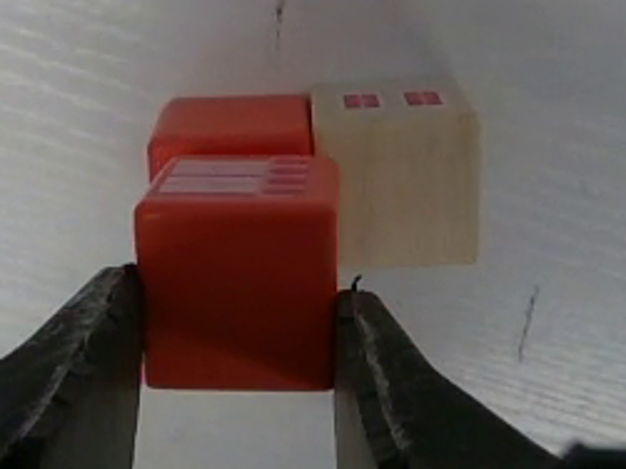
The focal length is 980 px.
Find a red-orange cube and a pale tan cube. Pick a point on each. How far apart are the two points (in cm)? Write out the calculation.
Red-orange cube: pixel (238, 273), depth ≈ 14.4 cm
Pale tan cube: pixel (397, 175), depth ≈ 17.7 cm
Difference in the image plane ≈ 3.1 cm
Depth difference = 17.7 - 14.4 = 3.3 cm
Distance = √(difference in the image plane² + depth difference²) = √(3.1² + 3.3²) = 4.5 cm
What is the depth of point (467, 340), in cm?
22.3
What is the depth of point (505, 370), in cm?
22.6
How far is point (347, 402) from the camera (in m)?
0.127
